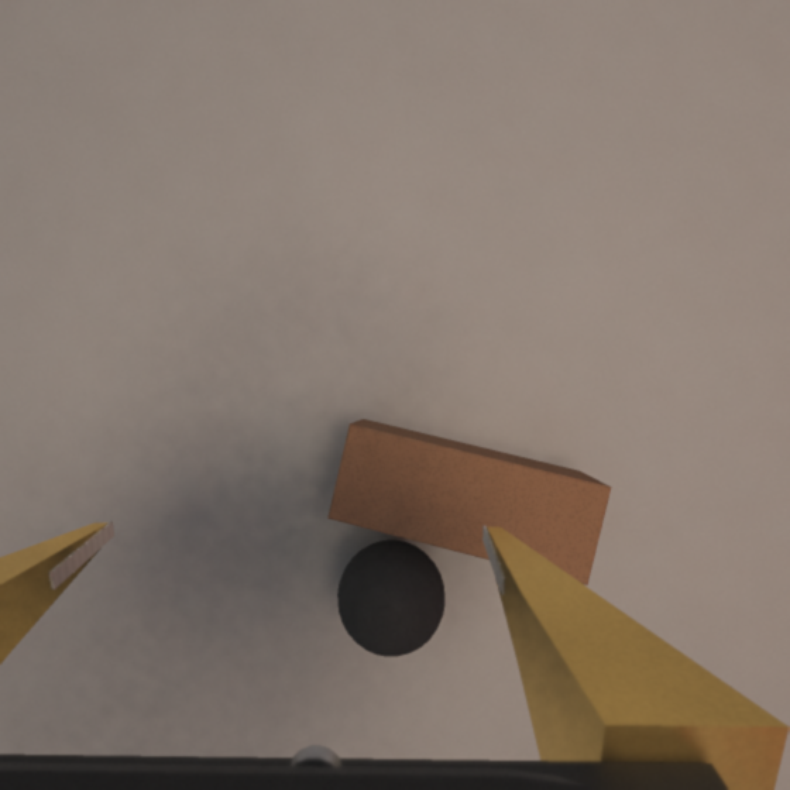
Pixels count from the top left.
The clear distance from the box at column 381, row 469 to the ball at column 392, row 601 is 7 mm.
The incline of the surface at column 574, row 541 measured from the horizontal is 0°.
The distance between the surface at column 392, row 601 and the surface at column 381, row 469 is 47 mm.
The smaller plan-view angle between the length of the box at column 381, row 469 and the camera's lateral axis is 13°.
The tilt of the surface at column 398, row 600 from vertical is 68°.
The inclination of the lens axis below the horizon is 86°.
